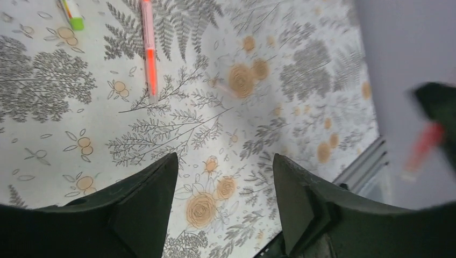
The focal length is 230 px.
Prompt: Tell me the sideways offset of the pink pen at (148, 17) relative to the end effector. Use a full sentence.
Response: Centering the tool tip on the pink pen at (148, 17) calls for a sideways translation of 8.1 cm to the left.

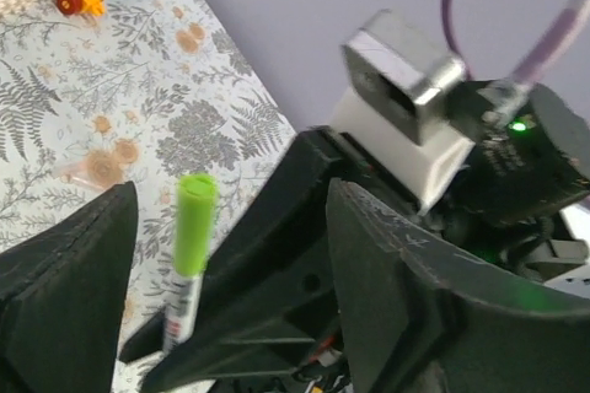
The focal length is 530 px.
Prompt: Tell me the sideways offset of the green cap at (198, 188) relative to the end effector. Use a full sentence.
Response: Centering the tool tip on the green cap at (198, 188) calls for a sideways translation of 1.0 cm to the left.

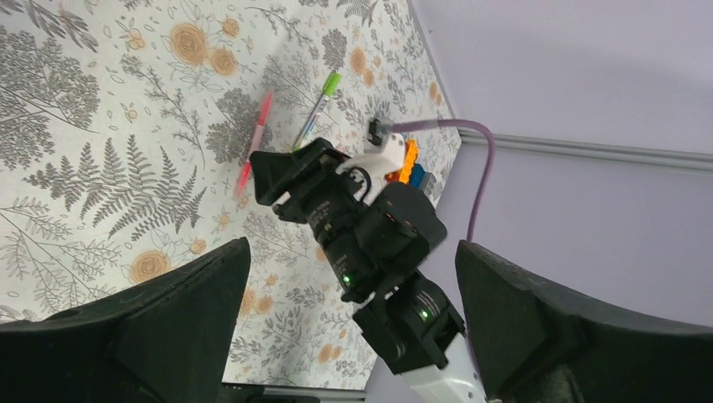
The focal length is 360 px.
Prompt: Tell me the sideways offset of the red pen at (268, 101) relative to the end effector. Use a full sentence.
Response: Centering the tool tip on the red pen at (268, 101) calls for a sideways translation of 11.2 cm to the left.

